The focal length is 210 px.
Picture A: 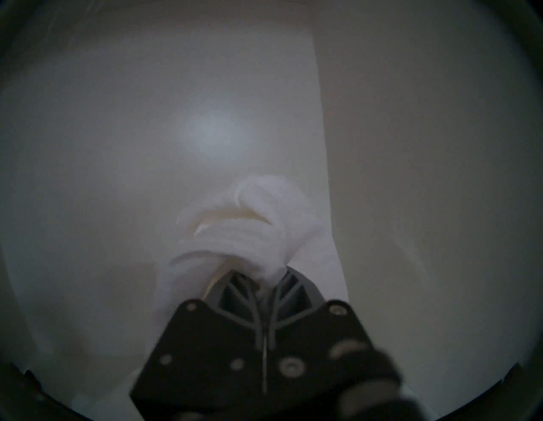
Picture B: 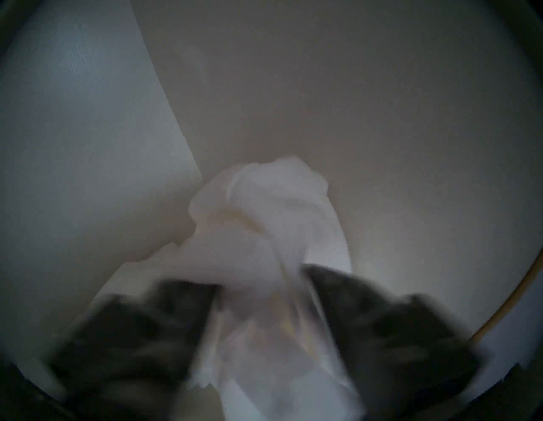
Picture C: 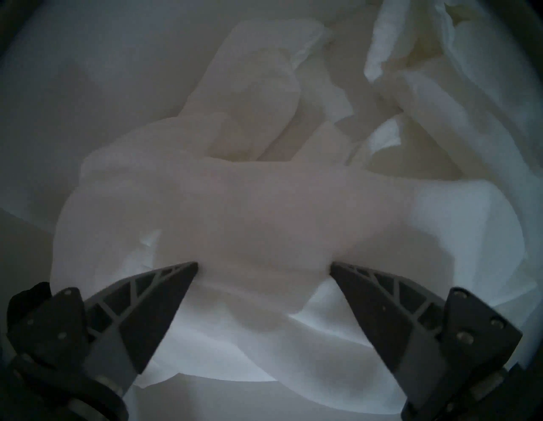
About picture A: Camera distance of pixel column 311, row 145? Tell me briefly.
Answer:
0.542 meters, roughly.
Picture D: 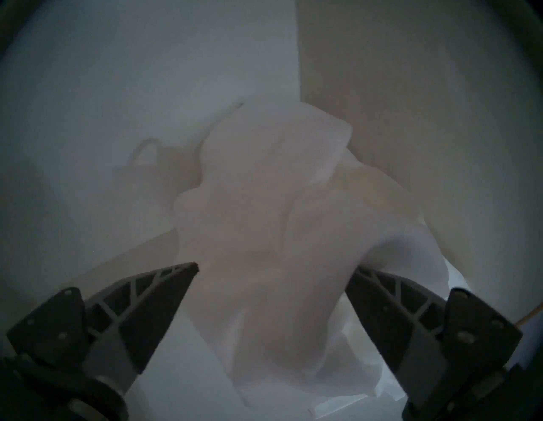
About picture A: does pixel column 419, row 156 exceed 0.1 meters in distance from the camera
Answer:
Yes.
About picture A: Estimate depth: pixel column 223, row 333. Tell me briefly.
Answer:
About 0.064 meters.
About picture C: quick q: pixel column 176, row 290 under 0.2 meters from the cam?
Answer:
Yes.
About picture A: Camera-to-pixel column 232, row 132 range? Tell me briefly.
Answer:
Close to 0.493 meters.
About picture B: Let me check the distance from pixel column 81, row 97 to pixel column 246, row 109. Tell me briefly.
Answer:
Close to 0.314 meters.
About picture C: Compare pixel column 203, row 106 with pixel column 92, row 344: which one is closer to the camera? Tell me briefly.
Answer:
Pixel column 92, row 344, by the look of it.
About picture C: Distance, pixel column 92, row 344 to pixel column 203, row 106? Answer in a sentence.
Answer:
That's roughly 0.248 meters.
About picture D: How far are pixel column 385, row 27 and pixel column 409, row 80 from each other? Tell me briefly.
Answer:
approx 0.070 meters
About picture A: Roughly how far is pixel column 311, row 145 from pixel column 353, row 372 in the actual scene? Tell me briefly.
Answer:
Straight line: 0.545 meters.
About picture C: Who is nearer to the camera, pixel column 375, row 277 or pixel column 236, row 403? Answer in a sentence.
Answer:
Pixel column 375, row 277 is closer to the camera.
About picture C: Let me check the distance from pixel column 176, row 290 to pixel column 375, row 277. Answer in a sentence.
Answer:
That's roughly 0.088 meters.
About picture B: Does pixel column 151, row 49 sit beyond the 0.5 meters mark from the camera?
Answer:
No.
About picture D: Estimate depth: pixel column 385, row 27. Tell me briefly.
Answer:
0.196 meters, roughly.
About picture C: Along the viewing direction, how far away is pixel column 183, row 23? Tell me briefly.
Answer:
Close to 0.274 meters.
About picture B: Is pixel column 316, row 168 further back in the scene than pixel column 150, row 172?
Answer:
No.
